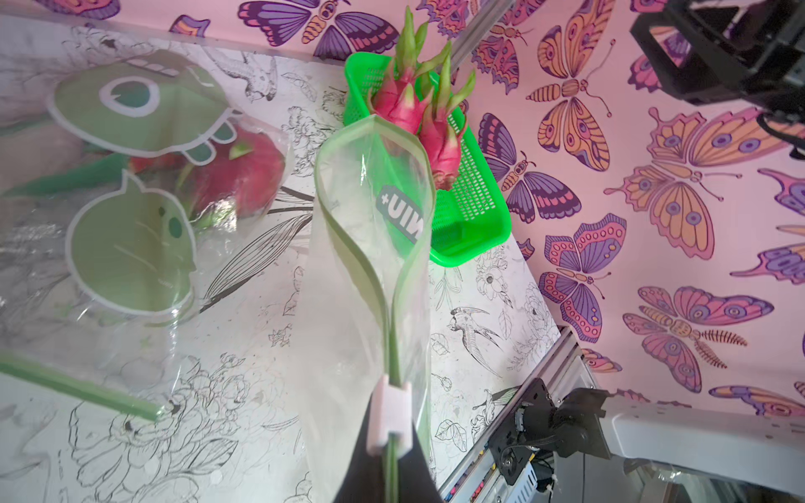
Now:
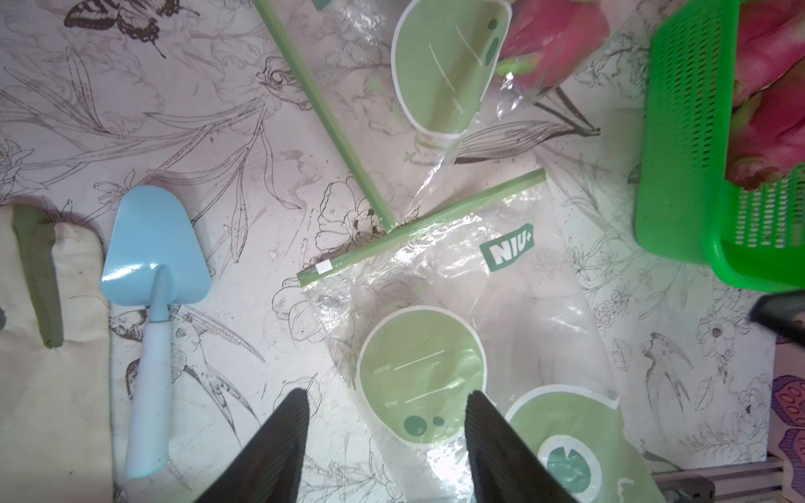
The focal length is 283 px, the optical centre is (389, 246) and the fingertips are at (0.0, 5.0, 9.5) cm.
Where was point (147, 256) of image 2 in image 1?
out of view
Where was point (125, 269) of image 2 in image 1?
out of view
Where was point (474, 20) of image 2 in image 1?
[145, 212]
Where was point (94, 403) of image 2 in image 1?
out of view
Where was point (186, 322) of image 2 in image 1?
out of view
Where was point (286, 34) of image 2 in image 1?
out of view
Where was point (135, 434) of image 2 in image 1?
out of view
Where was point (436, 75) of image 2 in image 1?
[135, 264]
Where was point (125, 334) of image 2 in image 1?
out of view
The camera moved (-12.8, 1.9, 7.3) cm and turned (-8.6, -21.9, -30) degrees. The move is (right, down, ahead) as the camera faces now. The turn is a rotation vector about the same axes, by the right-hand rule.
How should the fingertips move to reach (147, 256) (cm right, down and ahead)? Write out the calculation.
In image 1: out of view, so can't triangulate
Depth ≈ 21.6 cm
Right of the camera = (x - centre x) * depth / focal length = (147 - 389) * 21.6 / 283 = -18.5 cm
Down from the camera = (y - centre y) * depth / focal length = (256 - 246) * 21.6 / 283 = 0.8 cm
Offset = (right, down, depth) - fingertips = (-18.5, 0.8, 21.6) - (0.0, 5.0, 9.5) = (-18.5, -4.2, 12.1) cm
If I closed now, would that point be between the fingertips? no
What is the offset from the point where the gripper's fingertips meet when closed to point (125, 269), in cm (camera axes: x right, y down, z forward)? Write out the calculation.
In image 1: out of view, so can't triangulate
Depth ≈ 21.3 cm
Right of the camera = (x - centre x) * depth / focal length = (125 - 389) * 21.3 / 283 = -19.9 cm
Down from the camera = (y - centre y) * depth / focal length = (269 - 246) * 21.3 / 283 = 1.7 cm
Offset = (right, down, depth) - fingertips = (-19.9, 1.7, 21.3) - (0.0, 5.0, 9.5) = (-19.9, -3.3, 11.8) cm
If I closed now, would that point be between the fingertips? no
